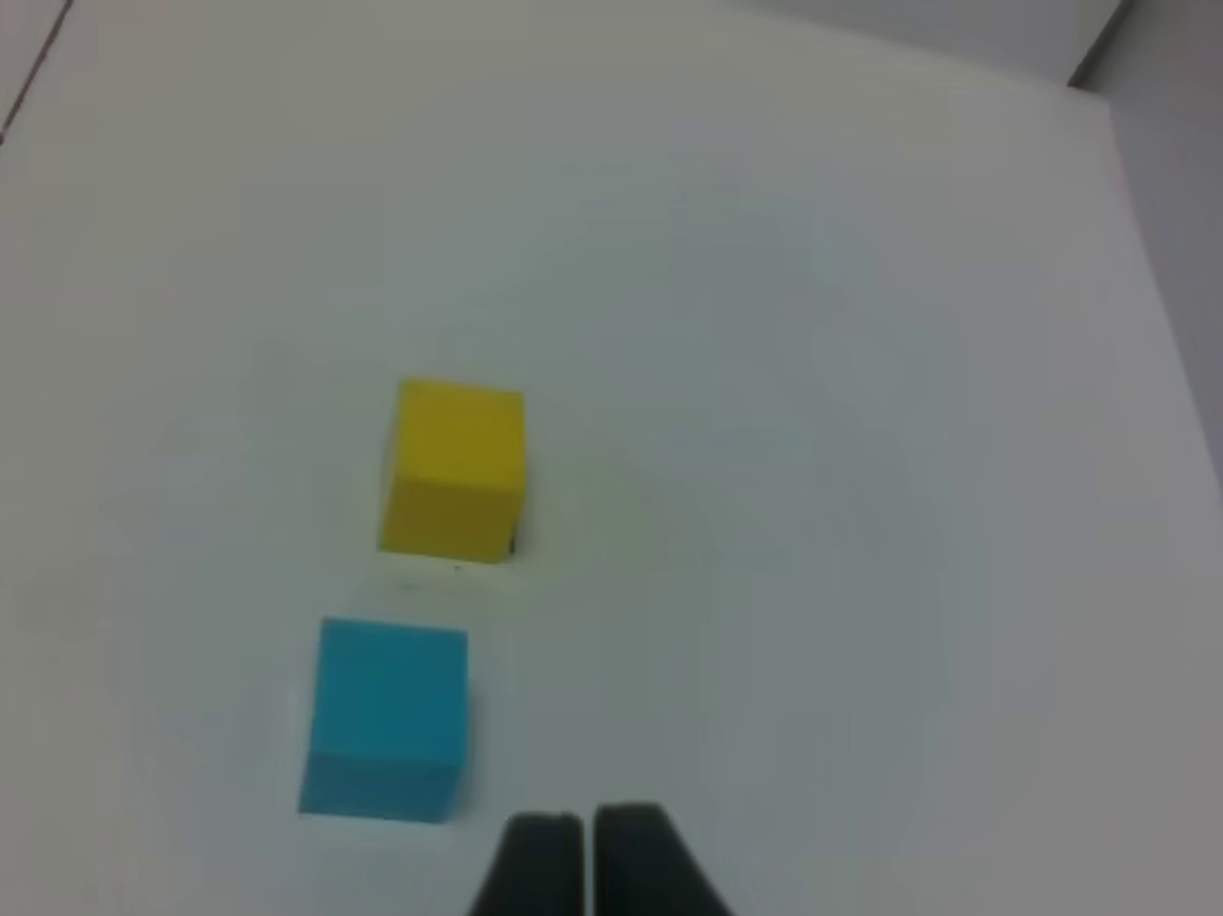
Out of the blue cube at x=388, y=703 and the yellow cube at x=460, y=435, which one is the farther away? Probably the yellow cube.
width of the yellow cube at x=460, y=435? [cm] 4.1cm, roughly.
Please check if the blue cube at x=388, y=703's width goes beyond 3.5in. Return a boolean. false
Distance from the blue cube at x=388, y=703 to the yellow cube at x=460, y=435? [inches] Close to 3.7in.
